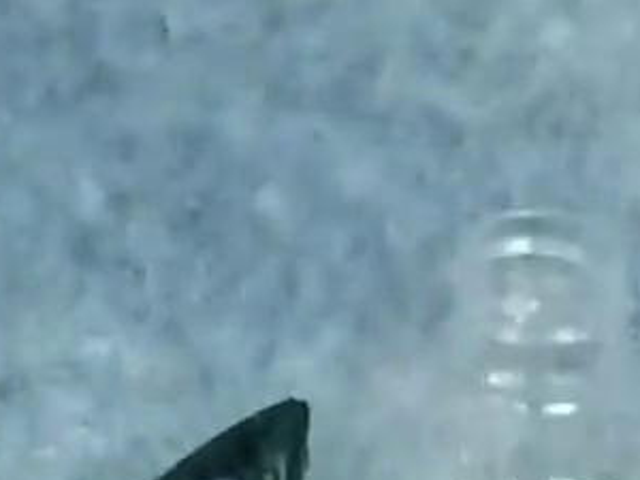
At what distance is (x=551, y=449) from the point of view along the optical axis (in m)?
0.12

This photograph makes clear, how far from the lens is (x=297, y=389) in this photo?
131mm

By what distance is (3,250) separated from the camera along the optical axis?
0.13 meters

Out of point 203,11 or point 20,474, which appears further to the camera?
point 20,474

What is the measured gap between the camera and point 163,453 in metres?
0.14

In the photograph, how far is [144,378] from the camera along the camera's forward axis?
133 mm

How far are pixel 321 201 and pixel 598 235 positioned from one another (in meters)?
0.04

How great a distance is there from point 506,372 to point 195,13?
0.196ft

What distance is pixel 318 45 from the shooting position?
112 millimetres

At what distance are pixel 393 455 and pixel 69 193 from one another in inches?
2.16

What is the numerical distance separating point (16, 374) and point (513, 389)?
0.07m

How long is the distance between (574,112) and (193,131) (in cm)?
4.6

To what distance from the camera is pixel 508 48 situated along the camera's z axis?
0.11 m

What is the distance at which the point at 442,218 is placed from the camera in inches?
4.66

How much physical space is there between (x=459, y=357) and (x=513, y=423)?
1.1 centimetres

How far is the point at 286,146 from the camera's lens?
11.7 centimetres

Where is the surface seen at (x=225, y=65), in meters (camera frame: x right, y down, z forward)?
(-0.011, -0.020, 0.114)

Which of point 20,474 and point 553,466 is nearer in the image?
point 553,466

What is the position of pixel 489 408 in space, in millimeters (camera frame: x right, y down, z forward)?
(22, 22, 125)

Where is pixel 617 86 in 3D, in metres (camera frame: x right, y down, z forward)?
(0.034, -0.018, 0.109)

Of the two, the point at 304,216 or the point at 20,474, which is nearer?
the point at 304,216
